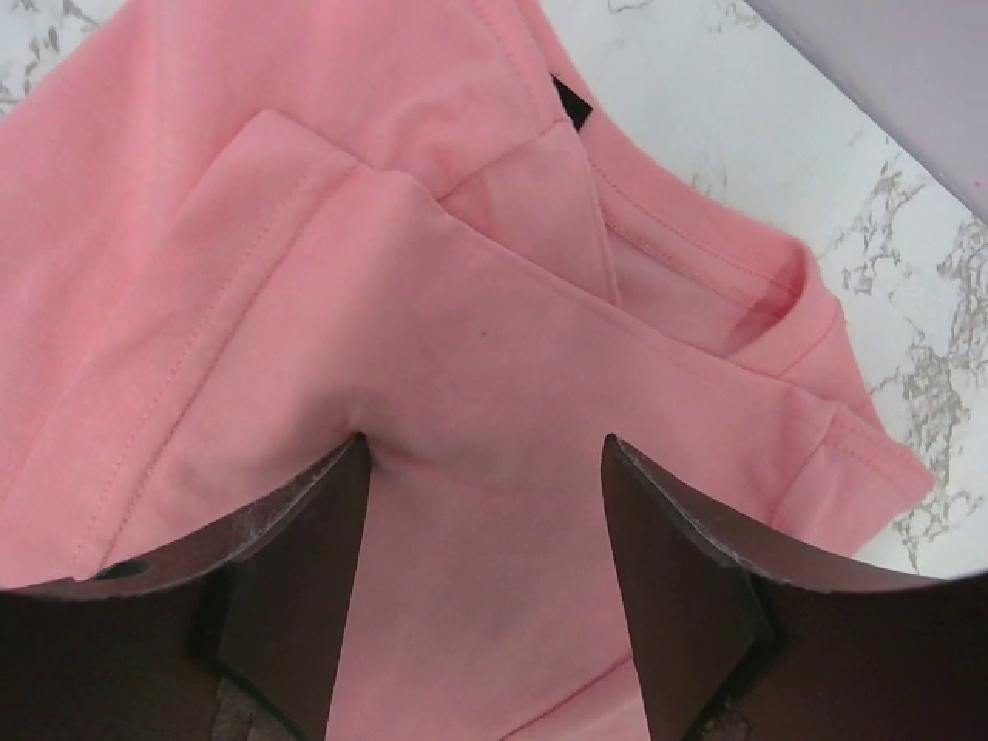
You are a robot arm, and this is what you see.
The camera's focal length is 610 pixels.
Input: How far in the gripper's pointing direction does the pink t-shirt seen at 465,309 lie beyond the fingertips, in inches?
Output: 1.0 inches
